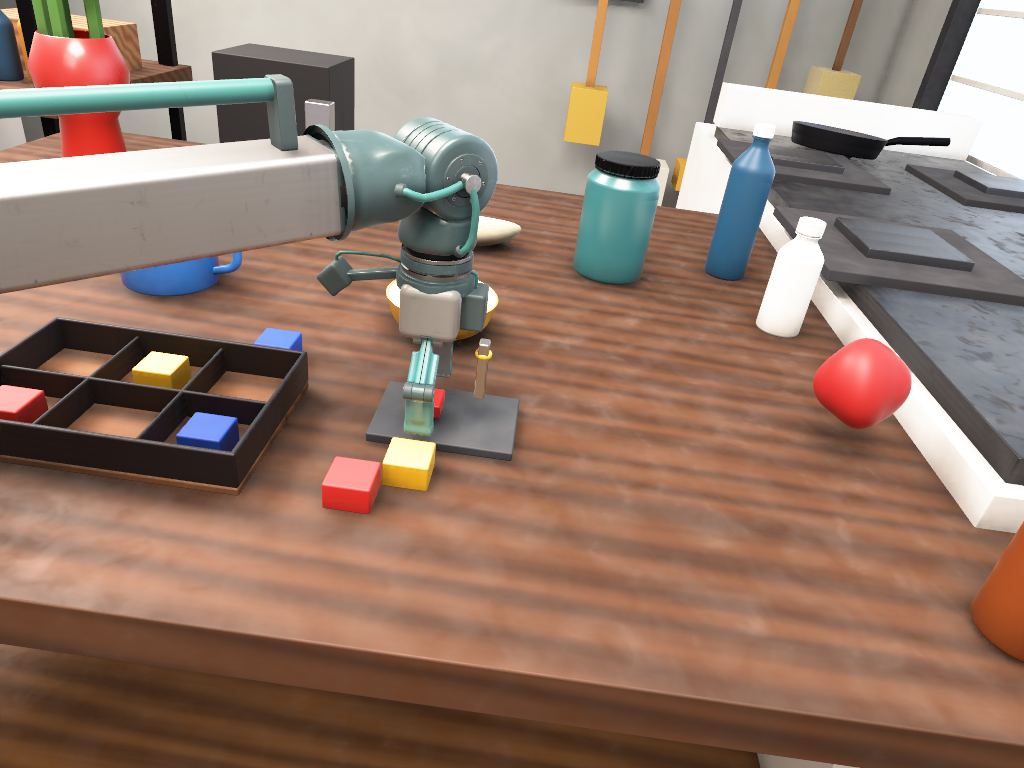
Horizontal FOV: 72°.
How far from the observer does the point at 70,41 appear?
112.9 cm

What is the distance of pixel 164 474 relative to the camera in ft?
1.908

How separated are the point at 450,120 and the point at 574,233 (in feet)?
6.595

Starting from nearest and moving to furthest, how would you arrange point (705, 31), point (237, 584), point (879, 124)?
point (237, 584), point (879, 124), point (705, 31)

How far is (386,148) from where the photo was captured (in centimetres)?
51.8

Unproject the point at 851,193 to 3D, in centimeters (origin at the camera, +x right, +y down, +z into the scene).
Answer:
(71.8, -40.3, 150.1)

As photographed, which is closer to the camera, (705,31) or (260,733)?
(260,733)

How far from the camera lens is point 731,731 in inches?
19.16

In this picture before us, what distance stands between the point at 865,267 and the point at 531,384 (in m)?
0.568

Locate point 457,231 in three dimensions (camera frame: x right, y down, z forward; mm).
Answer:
(-44, -124, 579)

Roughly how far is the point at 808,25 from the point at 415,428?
9.377ft

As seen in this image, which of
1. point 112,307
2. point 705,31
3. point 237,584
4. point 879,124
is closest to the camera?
point 237,584

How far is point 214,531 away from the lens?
1.808ft

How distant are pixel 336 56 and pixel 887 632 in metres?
1.258

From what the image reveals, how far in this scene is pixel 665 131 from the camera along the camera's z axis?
3010 millimetres

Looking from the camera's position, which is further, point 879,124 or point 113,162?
point 879,124

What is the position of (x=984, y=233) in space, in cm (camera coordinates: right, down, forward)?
(89.2, -28.4, 134.0)

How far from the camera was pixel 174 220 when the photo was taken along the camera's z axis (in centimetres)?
44.7

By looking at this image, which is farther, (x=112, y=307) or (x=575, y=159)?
(x=575, y=159)

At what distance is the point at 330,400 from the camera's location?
72.6 cm

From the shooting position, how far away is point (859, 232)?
1.133 meters

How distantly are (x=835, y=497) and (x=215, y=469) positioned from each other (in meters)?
0.563

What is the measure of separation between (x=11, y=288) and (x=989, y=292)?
113.4cm
